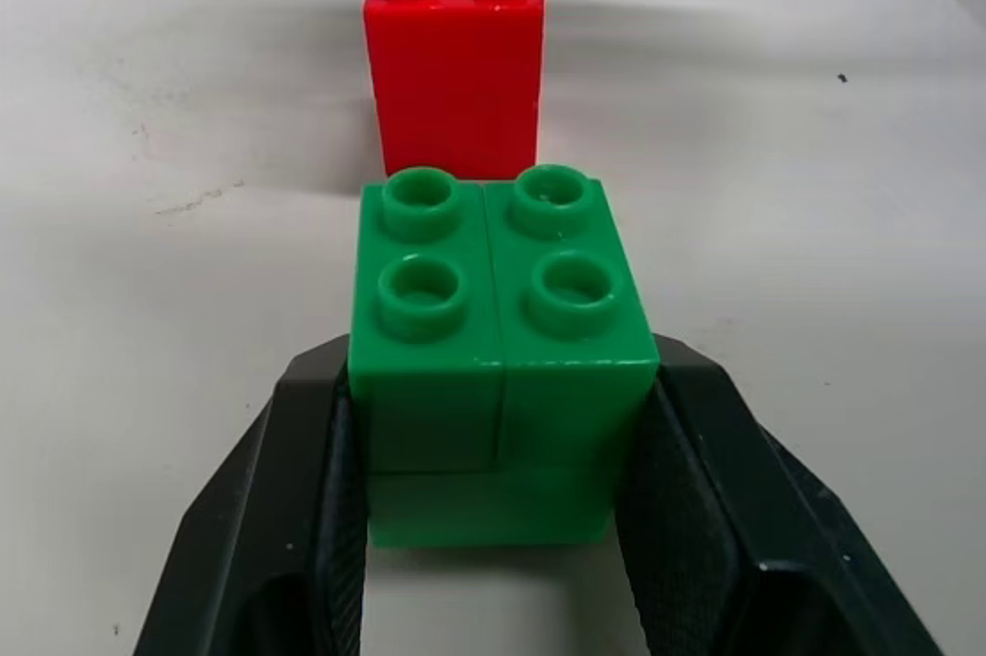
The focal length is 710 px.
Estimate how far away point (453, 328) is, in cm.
7.7
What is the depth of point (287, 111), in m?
0.165
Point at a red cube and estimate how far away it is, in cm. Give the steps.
Position in the image: (455, 2)
Endpoints: (368, 45), (541, 45)
Size in pixels = 541 − 368 = 173 px
Actual size ≈ 3.1 cm
Distance from the camera = focal length × actual size / size in pixels = 710 × 3.1 / 173 = 12.7 cm
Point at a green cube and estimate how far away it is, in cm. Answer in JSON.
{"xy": [427, 368], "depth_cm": 7.3}
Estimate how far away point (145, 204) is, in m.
0.146
